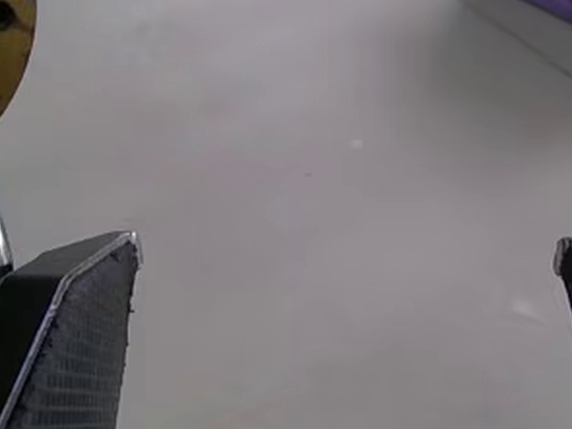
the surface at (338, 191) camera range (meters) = 0.303
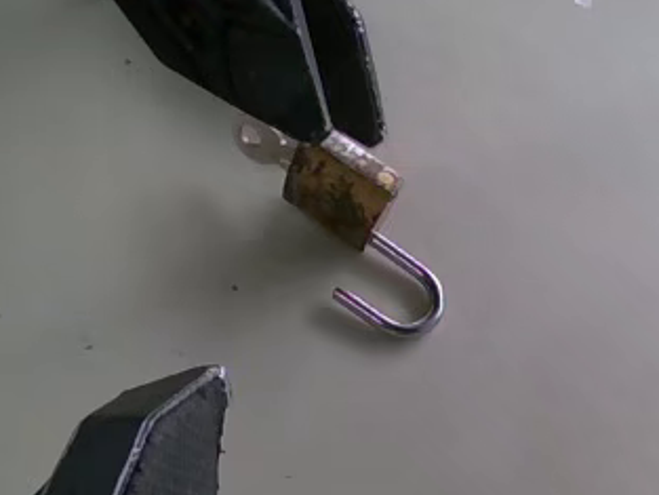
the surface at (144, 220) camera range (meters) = 0.195
